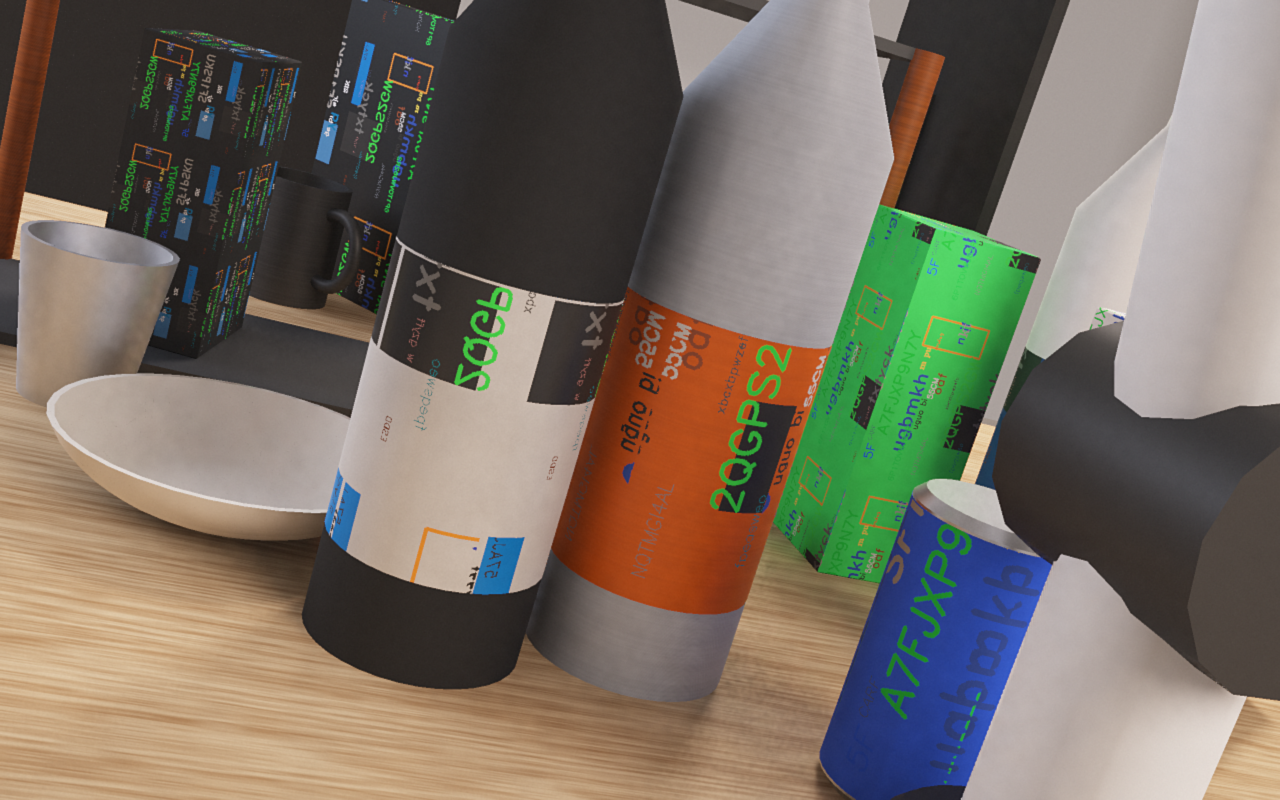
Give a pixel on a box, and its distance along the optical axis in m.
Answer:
(202, 173), 0.770 m

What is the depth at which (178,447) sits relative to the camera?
65.6 cm

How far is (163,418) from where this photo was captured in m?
0.66

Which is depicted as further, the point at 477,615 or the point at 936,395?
the point at 936,395

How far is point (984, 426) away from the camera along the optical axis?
135.3cm

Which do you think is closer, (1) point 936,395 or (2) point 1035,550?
(2) point 1035,550

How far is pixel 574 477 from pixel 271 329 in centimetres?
41.0

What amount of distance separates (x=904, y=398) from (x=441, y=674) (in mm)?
341

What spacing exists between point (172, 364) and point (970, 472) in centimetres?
65.1

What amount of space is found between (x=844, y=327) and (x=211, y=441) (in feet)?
1.18

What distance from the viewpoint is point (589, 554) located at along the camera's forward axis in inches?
21.74

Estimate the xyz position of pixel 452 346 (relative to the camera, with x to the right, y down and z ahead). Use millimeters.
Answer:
(-66, -19, 482)

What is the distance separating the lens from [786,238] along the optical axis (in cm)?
51.2

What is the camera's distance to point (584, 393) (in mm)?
509

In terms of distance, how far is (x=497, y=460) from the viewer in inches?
19.44

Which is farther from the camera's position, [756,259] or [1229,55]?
[756,259]

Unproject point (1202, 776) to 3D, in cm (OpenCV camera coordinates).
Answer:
(16.5, 11.0, 40.4)

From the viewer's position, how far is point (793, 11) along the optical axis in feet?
1.70
